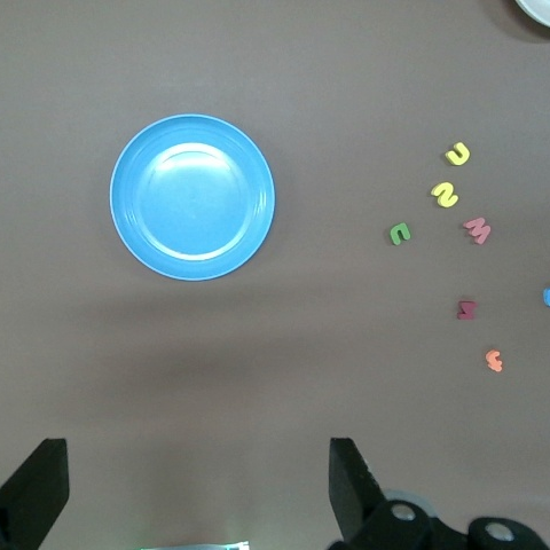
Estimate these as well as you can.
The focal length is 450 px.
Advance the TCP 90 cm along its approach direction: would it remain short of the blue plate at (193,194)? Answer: No
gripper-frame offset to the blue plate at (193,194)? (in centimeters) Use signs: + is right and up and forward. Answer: [-3, 13, 40]
